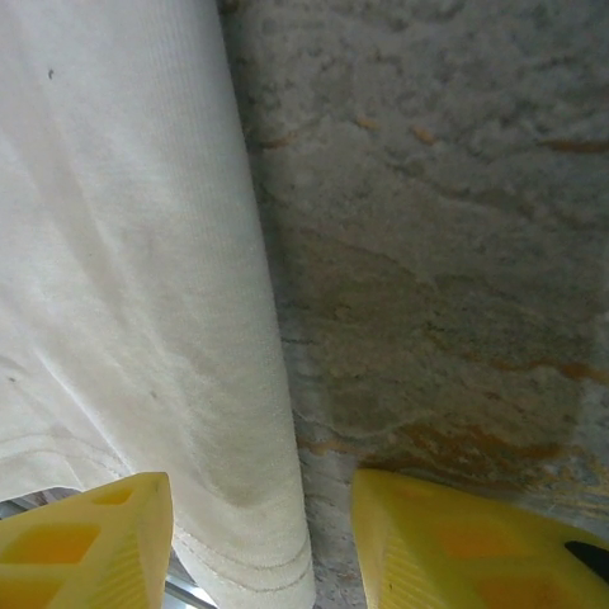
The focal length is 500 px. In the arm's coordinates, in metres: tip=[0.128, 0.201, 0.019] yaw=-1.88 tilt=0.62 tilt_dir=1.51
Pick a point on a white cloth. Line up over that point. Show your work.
White cloth: at (60, 272)
Where the gripper would land: (265, 489)
Offset right in the picture ≈ -0.051 m
Offset up in the picture ≈ 0.032 m
Picture right, in the arm's axes = (cos(yaw), sin(yaw)) = (cos(-1.88), sin(-1.88)) = (-0.304, -0.953)
Picture up, in the arm's axes = (-sin(yaw), cos(yaw)) = (0.953, -0.304)
Move = offset right × picture right + offset up × picture up = -0.051 × (-0.304, -0.953) + 0.032 × (0.953, -0.304) = (0.046, 0.039) m
Goal = tip + move = (0.128, 0.201) + (0.046, 0.039) = (0.174, 0.240) m
Length of the move = √(0.046² + 0.039²) = 0.060 m
Lined up already (within 0.02 m)? 0.060 ≥ 0.02, so no
